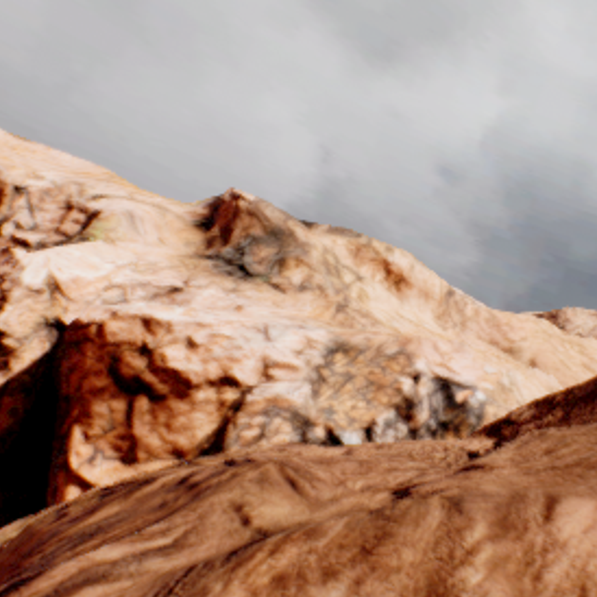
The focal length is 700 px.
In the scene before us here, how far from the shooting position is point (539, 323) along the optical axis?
44673 mm

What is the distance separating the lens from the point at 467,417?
26359 mm

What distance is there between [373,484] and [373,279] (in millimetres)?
33456

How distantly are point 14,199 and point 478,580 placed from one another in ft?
124

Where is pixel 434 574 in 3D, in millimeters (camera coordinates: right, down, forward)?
(1126, 2214, 5608)

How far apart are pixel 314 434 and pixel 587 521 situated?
19499 millimetres

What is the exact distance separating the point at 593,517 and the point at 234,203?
36.5m

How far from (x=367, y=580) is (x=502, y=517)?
1436 mm

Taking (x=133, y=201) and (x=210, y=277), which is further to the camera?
(x=133, y=201)

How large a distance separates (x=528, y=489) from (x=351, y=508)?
78.7 inches

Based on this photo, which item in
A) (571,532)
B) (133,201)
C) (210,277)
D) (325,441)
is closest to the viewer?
(571,532)

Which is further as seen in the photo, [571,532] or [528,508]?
[528,508]

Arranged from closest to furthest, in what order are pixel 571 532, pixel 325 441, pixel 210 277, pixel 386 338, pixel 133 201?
1. pixel 571 532
2. pixel 325 441
3. pixel 386 338
4. pixel 210 277
5. pixel 133 201

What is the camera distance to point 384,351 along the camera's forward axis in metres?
28.0

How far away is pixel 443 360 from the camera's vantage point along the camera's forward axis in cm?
2827

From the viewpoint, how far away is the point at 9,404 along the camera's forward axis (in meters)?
28.9

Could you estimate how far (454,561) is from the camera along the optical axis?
5.69 meters

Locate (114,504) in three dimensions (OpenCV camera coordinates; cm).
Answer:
(-243, 287, 1067)

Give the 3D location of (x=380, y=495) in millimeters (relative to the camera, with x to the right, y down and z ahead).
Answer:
(1037, 2361, 8444)

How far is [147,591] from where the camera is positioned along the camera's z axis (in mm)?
6655

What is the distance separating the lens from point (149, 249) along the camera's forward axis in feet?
126

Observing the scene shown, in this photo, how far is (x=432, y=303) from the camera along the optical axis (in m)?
43.1
